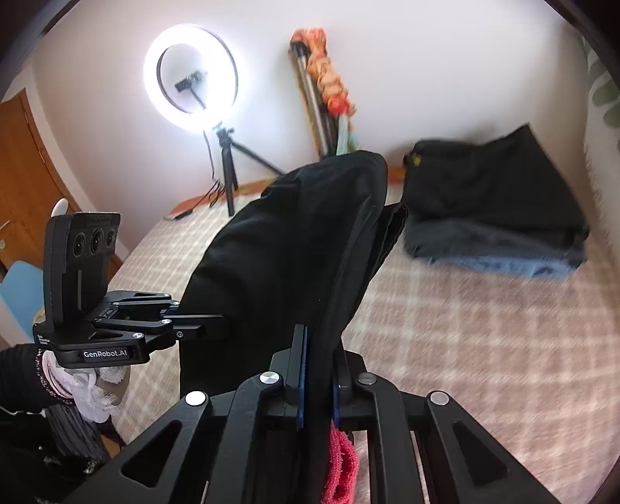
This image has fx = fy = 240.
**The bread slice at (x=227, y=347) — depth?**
I can't find the bread slice in this picture.

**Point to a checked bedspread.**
(x=465, y=333)

